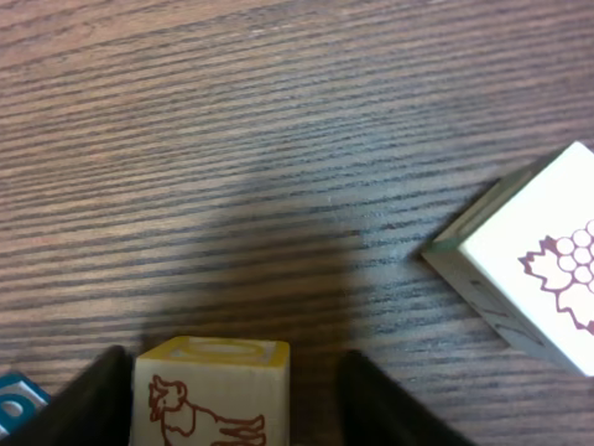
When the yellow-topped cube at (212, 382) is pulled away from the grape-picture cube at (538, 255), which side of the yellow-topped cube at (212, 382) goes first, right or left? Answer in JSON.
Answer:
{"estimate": "left"}
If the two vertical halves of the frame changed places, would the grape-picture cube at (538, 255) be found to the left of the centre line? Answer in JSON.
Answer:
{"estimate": "yes"}
